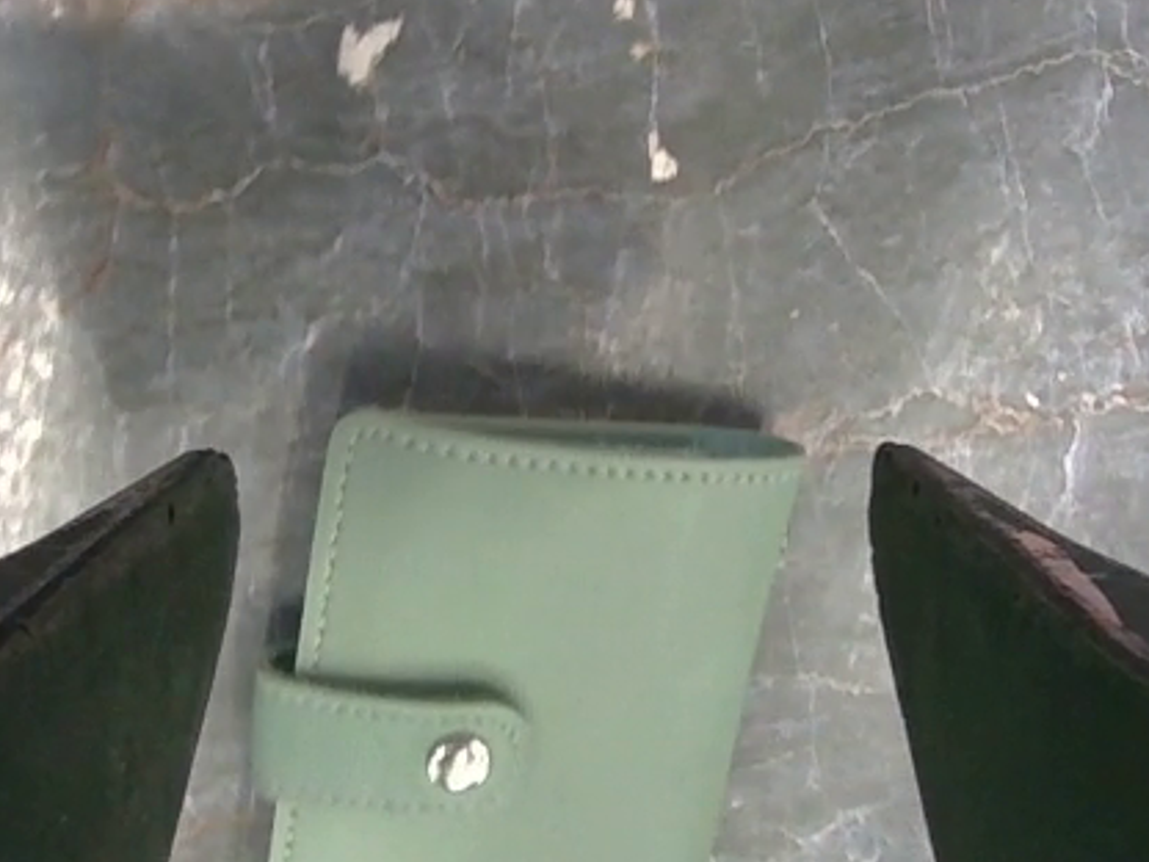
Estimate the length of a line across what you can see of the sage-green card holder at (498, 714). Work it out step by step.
Actual size ≈ 8.2 cm
Edges: (255, 694), (738, 716)
Size in pixels = √((738 − 255)² + (716 − 694)²) = 484 px
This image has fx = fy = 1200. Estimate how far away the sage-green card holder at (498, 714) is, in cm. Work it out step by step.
Distance from the camera = focal length × actual size ÷ size in pixels = 1200 × 8.2 ÷ 484 = 20.3 cm
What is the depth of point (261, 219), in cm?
17.4
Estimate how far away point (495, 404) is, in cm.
19.2
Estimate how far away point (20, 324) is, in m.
0.170
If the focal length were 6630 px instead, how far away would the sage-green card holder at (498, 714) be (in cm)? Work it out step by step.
Distance from the camera = focal length × actual size ÷ size in pixels = 6630 × 8.2 ÷ 484 = 112.3 cm
